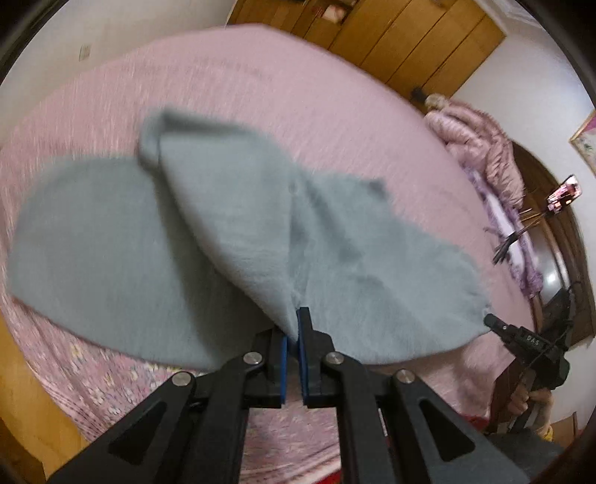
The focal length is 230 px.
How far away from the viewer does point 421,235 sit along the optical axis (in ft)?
1.070

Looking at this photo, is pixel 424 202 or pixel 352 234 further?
pixel 424 202

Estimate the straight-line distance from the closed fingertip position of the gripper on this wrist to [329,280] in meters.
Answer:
0.081

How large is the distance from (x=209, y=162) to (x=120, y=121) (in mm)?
147

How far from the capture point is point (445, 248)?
1.160 feet

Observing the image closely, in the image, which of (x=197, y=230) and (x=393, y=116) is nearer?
(x=197, y=230)

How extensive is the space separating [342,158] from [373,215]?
108 millimetres

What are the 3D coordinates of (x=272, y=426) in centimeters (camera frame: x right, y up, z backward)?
(-1.2, -12.8, -13.7)

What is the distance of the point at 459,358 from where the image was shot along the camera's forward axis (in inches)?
10.02

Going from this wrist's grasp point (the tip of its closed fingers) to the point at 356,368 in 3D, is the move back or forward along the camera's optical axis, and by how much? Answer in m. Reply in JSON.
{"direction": "back", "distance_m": 0.059}

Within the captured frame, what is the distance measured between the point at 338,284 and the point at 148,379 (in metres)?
0.173

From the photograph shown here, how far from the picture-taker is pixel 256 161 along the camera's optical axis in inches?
8.87

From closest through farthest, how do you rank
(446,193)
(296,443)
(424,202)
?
(296,443) → (424,202) → (446,193)

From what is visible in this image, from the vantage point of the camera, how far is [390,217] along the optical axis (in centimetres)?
30.3

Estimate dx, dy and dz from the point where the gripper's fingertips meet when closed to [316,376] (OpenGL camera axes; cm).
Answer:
(1.0, -0.8, 5.8)

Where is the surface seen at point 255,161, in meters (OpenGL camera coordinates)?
(-0.034, 0.099, -0.225)

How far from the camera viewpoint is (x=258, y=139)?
0.820 feet

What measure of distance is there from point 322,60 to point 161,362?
1139 mm

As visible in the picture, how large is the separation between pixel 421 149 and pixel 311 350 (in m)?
0.804

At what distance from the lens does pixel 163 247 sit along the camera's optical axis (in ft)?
0.506

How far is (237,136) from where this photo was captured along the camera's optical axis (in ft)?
0.781

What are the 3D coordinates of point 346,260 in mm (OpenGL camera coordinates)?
(57, -5, -221)

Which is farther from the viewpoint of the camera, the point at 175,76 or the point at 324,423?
the point at 175,76

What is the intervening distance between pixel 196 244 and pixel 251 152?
129mm

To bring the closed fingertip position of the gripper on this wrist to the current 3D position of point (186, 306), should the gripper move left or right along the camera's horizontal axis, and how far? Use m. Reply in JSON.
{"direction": "left", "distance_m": 0.071}

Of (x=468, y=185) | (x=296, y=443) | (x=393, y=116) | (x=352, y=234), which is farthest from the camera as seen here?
(x=468, y=185)

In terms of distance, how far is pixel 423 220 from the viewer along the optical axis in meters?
0.363
